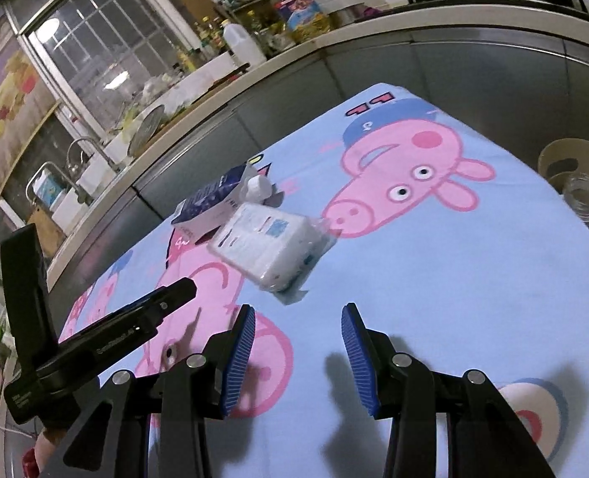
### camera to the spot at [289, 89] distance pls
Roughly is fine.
75 cm.

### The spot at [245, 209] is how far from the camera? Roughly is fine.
25 cm.

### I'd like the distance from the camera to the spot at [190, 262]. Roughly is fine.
32 cm.

